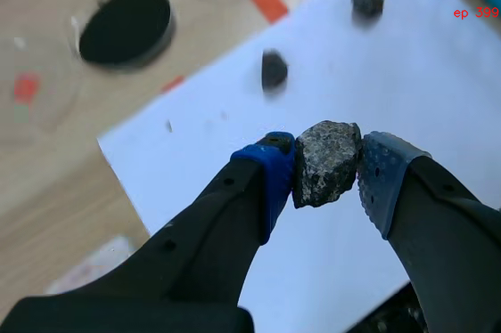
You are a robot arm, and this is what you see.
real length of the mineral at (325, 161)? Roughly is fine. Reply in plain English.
close to 35 millimeters
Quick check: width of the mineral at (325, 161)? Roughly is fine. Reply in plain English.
24 millimeters
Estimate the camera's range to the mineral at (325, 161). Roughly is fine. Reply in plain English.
The mineral at (325, 161) sits about 132 millimeters away.
